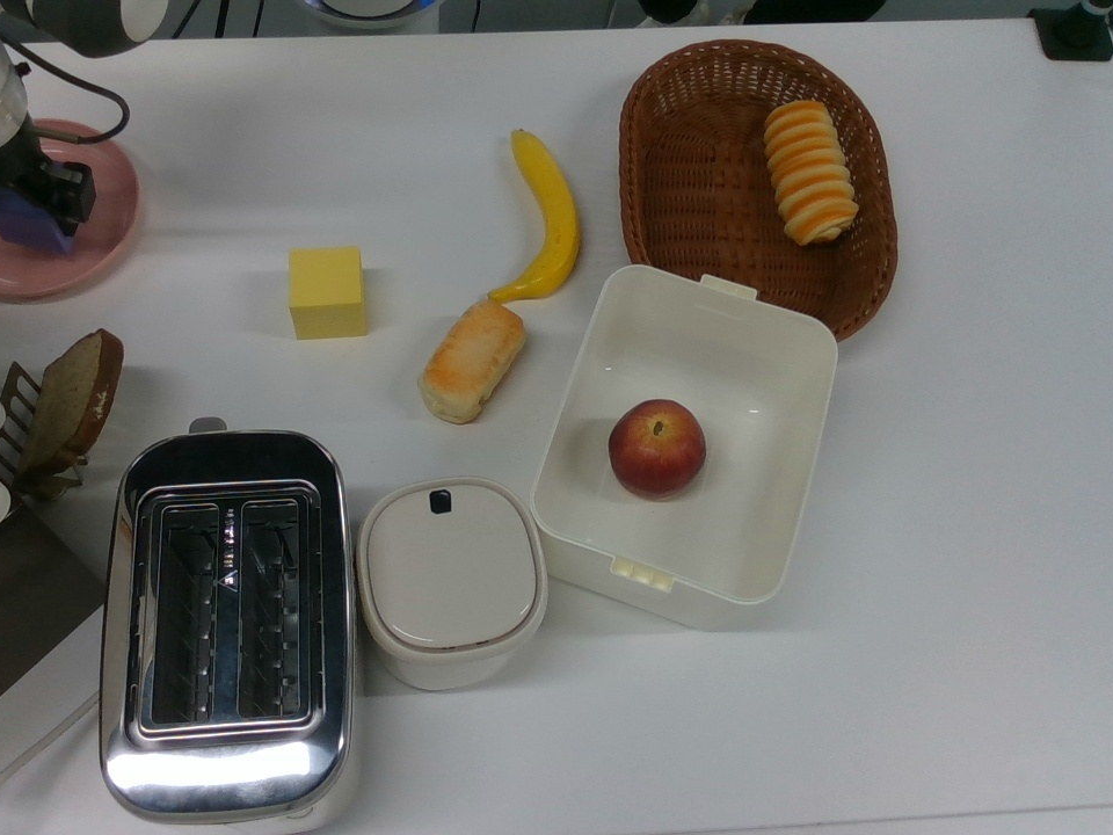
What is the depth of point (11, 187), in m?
0.836
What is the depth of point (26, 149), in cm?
79.5
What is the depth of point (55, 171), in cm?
83.8
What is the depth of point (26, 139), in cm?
79.0
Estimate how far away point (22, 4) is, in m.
0.674
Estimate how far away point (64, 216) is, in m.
0.889
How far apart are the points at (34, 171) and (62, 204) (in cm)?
6.7
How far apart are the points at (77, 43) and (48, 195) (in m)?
0.218
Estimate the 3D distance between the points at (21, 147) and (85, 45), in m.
0.142
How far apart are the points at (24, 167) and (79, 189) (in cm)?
4.7
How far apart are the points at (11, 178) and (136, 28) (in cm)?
19.4
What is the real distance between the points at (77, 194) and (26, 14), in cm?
18.0
